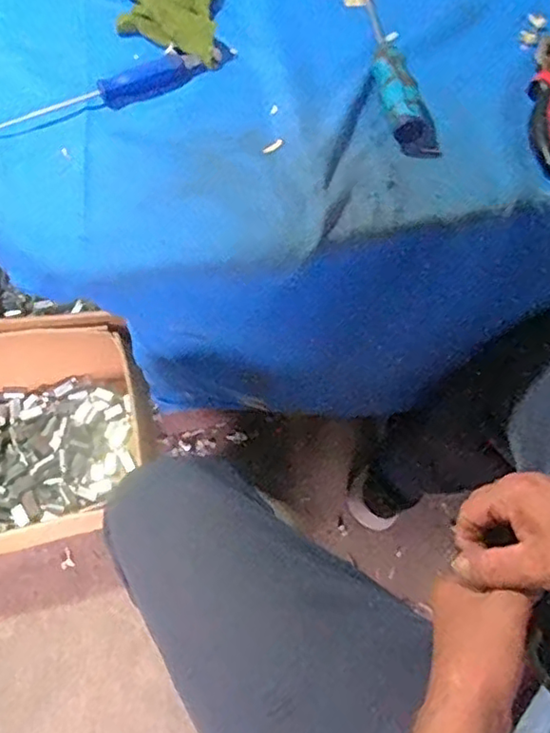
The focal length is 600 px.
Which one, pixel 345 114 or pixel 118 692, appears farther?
pixel 118 692

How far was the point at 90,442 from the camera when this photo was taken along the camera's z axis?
3.190 feet

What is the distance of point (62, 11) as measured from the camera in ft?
1.712

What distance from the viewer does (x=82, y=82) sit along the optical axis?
48.4cm

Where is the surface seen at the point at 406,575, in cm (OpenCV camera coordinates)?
(19.9, 31.8, 95.4)

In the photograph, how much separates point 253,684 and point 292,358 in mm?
363

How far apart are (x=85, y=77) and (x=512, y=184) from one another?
0.363 metres

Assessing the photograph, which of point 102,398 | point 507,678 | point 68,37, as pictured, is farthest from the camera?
point 102,398

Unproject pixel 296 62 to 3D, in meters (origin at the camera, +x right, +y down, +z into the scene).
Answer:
(0.019, -0.275, 0.518)

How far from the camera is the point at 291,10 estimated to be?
54.3 centimetres

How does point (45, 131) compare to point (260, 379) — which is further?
point (260, 379)

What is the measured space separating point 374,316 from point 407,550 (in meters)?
0.437

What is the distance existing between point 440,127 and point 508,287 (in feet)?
0.741

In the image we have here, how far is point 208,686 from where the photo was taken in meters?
0.450

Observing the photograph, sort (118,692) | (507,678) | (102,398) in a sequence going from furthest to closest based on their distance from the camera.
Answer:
(102,398) > (118,692) > (507,678)

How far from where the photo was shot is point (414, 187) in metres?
0.460

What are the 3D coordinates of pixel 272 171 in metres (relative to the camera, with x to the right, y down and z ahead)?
(-0.003, -0.156, 0.463)

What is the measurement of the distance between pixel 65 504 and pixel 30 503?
0.051 metres

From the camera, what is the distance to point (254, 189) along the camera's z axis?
1.500 ft

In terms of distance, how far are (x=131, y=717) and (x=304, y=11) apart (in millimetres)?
894

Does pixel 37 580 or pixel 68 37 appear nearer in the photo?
pixel 68 37

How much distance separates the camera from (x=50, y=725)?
2.770 ft

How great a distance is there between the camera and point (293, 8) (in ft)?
1.787
